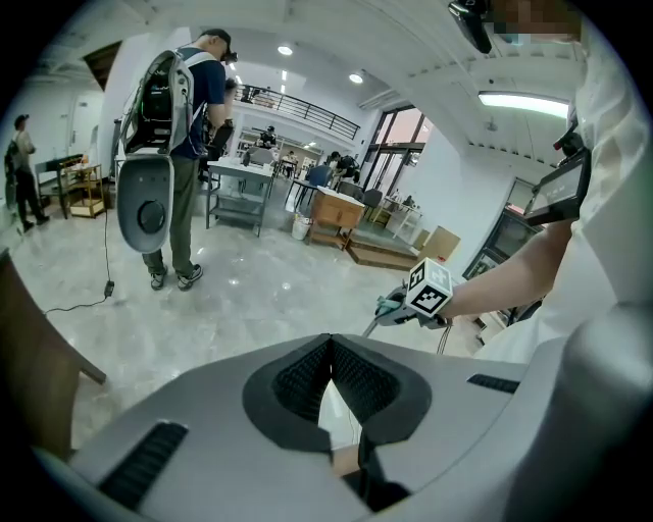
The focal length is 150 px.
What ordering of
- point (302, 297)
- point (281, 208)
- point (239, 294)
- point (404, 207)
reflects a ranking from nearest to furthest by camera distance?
1. point (239, 294)
2. point (302, 297)
3. point (281, 208)
4. point (404, 207)

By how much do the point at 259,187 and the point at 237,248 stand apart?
1607mm

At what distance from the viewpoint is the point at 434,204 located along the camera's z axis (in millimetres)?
2962

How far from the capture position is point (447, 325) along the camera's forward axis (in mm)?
286

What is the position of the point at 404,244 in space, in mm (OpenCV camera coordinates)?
(1780, -397, 3395)

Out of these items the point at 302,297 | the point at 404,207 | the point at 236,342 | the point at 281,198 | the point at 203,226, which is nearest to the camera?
the point at 236,342

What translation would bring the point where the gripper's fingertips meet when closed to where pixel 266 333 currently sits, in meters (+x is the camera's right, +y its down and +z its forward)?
(-0.399, 0.409, 0.776)

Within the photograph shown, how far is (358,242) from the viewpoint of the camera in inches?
93.97

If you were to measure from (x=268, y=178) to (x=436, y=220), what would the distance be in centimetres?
332.0

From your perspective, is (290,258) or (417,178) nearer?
(290,258)

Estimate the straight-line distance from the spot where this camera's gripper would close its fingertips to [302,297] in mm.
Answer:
1212

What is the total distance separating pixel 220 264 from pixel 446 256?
11.819 feet

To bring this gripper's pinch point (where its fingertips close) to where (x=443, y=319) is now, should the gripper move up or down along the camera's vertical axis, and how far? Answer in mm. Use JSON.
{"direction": "down", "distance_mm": 80}

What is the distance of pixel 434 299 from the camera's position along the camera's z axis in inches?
9.61

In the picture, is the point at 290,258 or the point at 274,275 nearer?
the point at 274,275

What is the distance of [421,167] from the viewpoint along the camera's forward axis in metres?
3.184

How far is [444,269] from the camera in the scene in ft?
0.874

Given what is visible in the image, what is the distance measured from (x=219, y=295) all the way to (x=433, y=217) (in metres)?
3.896

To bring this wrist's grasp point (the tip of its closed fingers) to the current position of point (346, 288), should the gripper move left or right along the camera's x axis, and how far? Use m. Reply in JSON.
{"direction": "right", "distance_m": 0.179}

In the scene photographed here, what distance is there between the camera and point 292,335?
3.087 ft

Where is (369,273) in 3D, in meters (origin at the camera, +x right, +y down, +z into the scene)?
(0.565, 0.175, 2.068)

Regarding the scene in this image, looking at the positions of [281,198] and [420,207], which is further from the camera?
[420,207]

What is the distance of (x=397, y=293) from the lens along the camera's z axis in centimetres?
36.1

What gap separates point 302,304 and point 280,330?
30.8cm

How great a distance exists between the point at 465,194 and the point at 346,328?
3.433 m

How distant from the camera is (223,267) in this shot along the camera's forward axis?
1.193 meters

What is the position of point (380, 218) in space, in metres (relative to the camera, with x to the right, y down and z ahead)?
(1.418, -1.172, 4.058)
